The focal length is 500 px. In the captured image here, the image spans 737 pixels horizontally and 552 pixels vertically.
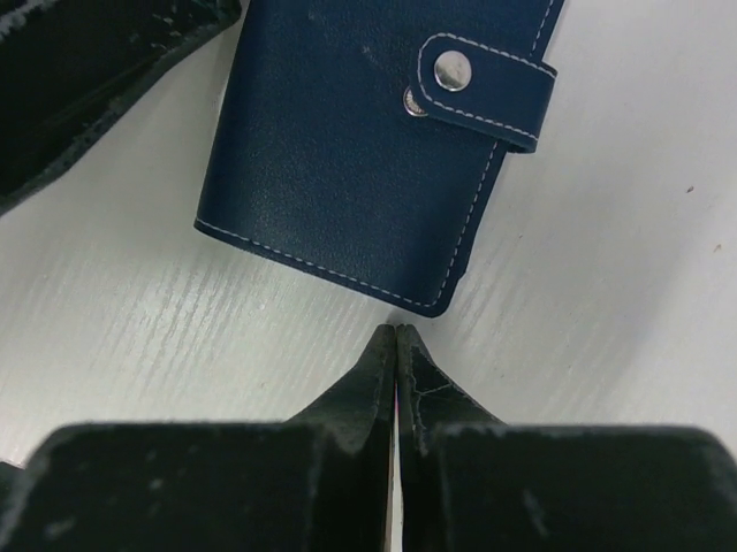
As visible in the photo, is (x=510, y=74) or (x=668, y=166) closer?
(x=510, y=74)

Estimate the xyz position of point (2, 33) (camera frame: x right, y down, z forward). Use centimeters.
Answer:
(-6.4, -4.3, 9.2)

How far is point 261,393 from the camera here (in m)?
0.16

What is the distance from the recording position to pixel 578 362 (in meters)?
0.15

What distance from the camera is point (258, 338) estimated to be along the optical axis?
0.15 metres

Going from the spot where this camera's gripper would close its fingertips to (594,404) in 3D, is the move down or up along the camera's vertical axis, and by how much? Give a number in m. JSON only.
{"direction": "down", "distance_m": 0.024}

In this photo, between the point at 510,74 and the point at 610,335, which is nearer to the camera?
the point at 510,74

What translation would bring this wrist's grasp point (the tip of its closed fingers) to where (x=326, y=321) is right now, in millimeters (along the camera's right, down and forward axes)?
(-21, -3, 5)

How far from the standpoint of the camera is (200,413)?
0.16 m

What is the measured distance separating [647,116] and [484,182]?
0.06m

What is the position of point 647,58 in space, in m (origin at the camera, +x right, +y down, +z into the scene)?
(0.081, -0.064, 0.139)

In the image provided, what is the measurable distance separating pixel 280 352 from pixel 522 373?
7.6 centimetres

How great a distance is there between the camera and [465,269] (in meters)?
0.14

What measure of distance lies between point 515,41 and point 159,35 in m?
0.09

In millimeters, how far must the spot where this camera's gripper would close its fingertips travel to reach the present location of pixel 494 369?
35

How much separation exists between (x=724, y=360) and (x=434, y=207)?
0.11 meters

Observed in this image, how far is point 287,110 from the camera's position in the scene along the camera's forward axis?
0.416 feet

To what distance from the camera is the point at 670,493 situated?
0.03 metres

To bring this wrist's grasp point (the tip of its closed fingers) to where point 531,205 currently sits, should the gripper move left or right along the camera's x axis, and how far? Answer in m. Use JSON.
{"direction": "right", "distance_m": 0.041}

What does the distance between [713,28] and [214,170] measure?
14.7 cm

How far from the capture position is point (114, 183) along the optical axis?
5.85 inches

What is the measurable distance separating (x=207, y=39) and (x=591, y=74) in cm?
10.7

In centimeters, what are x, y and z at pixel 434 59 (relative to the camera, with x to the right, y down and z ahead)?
(1.6, -5.2, 11.8)

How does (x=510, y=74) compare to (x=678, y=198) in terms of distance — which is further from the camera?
(x=678, y=198)

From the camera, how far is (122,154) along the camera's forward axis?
0.15m
